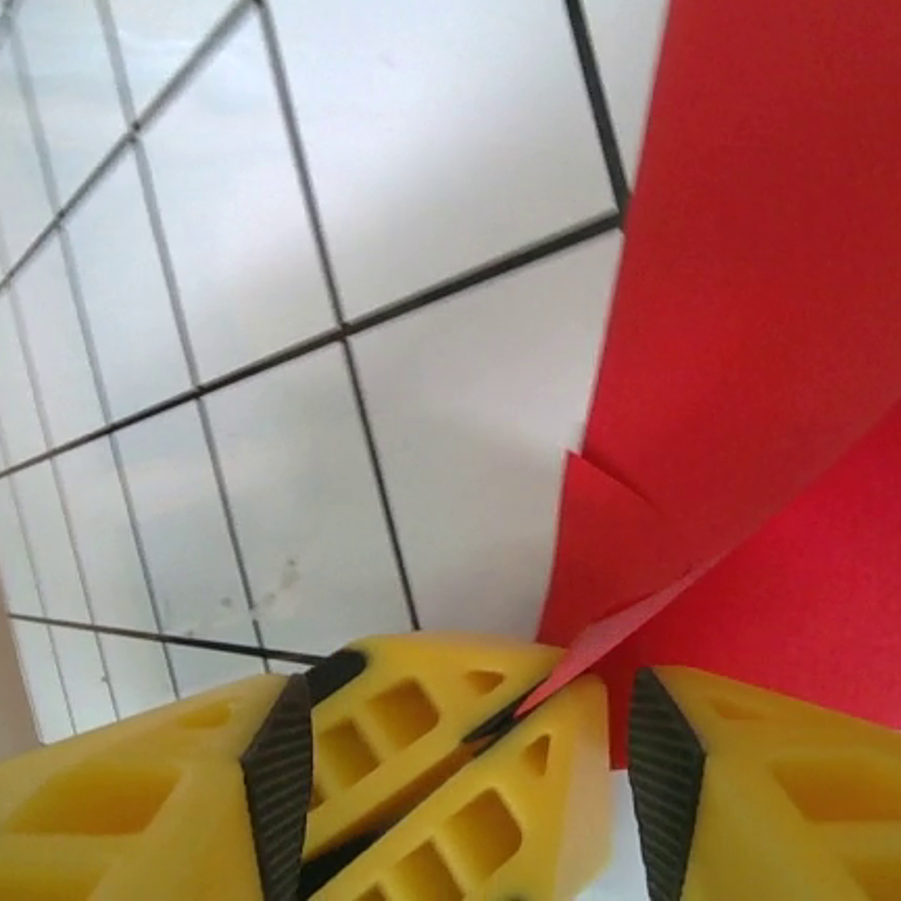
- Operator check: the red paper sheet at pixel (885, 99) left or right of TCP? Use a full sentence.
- For alignment with the red paper sheet at pixel (885, 99), the direction of travel is right.
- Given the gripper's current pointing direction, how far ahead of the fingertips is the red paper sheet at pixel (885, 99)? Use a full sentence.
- Moving straight along its axis, the tool tip reaches the level of the red paper sheet at pixel (885, 99) after 6.1 centimetres.
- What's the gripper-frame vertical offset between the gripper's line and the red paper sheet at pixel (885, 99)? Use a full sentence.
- In the wrist view, the vertical jog that puts the tool tip in line with the red paper sheet at pixel (885, 99) is 5.9 centimetres up.
